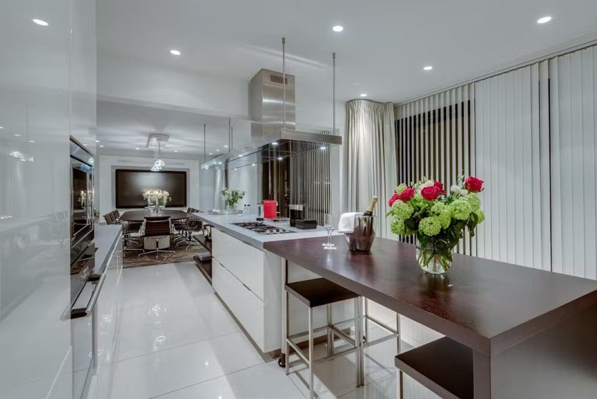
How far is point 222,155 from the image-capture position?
3883 millimetres

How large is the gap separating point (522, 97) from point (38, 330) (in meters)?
4.25

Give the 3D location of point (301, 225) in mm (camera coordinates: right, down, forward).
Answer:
(28, 265, 2930)

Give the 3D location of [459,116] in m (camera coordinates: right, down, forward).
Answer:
(2.15, -1.10, 3.84)

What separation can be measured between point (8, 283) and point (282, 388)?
184 cm

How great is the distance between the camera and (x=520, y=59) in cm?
308

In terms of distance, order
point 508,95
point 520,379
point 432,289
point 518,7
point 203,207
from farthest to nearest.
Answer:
point 203,207 → point 508,95 → point 518,7 → point 432,289 → point 520,379

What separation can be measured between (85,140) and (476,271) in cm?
208

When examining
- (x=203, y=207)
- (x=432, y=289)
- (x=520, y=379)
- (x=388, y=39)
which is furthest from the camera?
(x=203, y=207)

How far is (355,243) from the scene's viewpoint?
6.21 feet

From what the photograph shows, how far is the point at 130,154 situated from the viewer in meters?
9.30

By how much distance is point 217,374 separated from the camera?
208 cm

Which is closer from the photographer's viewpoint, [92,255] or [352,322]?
[92,255]

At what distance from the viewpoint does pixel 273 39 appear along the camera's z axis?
2.69m

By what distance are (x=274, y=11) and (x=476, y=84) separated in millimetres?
2799

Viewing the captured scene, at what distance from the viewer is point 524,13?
7.66 ft

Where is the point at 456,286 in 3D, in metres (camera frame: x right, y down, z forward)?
(0.66, 0.37, 1.21)

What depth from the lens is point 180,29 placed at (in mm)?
2488

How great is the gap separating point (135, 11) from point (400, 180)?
13.4 ft

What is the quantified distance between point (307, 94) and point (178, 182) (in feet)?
23.9

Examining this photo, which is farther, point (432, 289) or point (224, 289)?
point (224, 289)

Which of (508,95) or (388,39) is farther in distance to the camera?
(508,95)

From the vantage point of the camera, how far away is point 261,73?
3.35 m
